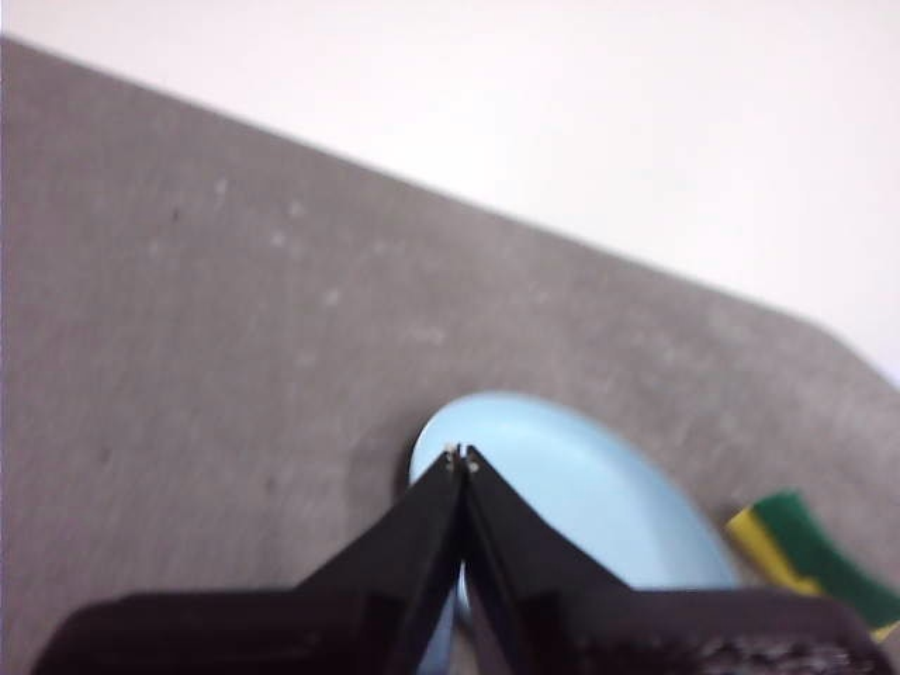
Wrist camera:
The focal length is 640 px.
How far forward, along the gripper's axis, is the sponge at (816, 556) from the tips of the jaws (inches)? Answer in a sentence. Moving straight along its axis, the tool tip reaches the level of the sponge at (816, 556) after 8.9in.
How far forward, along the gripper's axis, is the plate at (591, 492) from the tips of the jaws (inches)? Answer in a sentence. Moving straight along its axis, the tool tip reaches the level of the plate at (591, 492) after 9.4in.
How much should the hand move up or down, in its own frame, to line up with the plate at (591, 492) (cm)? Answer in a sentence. The up/down offset of the plate at (591, 492) from the tool axis, in the end effector's frame, is 16.8cm down.
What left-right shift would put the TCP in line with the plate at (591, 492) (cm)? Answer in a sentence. Compared with the fingertips, the plate at (591, 492) sits off to the side by 8.5cm to the right.
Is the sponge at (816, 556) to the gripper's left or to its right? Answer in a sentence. To center on the sponge at (816, 556), the arm must translate right.
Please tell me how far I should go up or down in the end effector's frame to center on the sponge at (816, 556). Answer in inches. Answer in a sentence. The gripper's vertical error to the sponge at (816, 556), expressed in its own frame, is 8.2in down.
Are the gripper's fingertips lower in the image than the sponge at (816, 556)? No.
